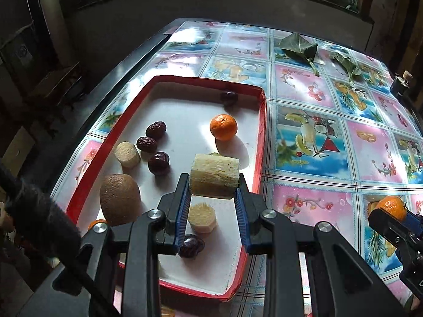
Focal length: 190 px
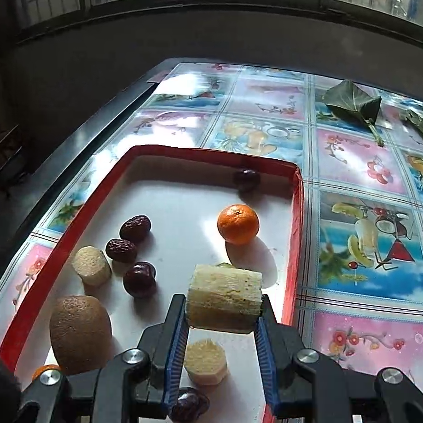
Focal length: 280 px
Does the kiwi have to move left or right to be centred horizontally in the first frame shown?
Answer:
right
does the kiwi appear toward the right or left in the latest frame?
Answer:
left
